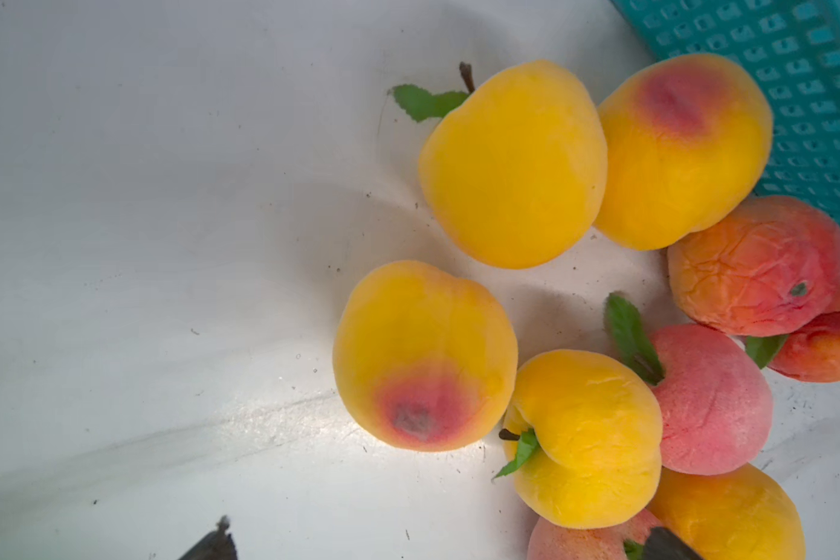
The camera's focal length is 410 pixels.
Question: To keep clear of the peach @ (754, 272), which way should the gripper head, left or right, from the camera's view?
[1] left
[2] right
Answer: 1

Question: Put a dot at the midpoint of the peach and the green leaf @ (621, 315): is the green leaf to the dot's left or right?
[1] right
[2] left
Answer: 2

